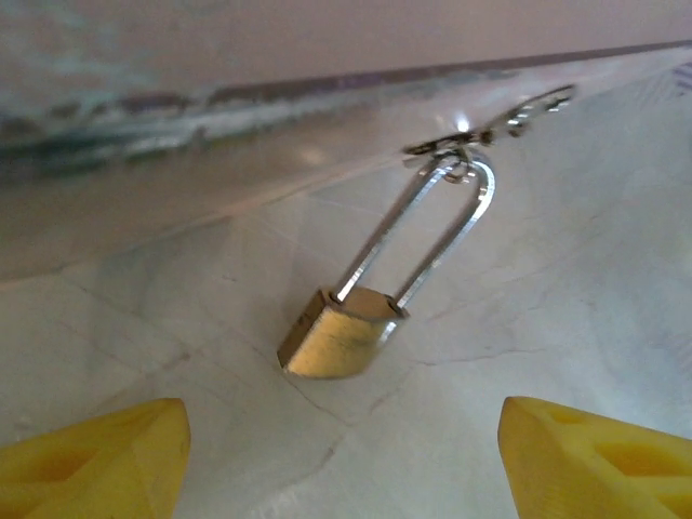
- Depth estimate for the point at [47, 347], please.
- 0.091 m, roughly.
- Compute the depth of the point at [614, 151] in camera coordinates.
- 0.284 m from the camera.
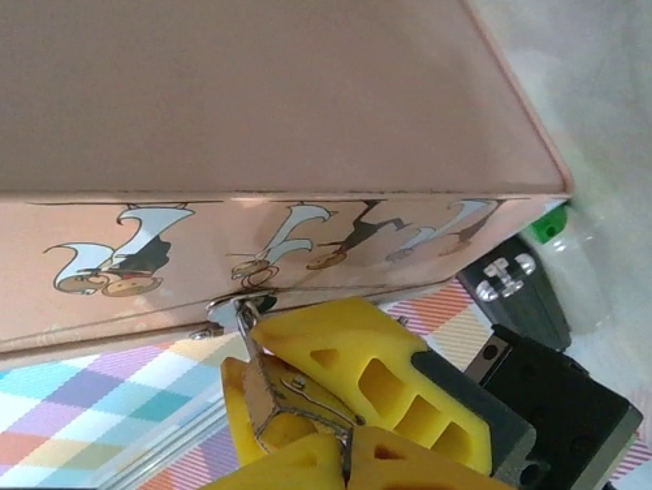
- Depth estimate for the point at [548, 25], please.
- 0.212 m, roughly.
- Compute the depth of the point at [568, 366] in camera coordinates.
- 0.147 m from the camera.
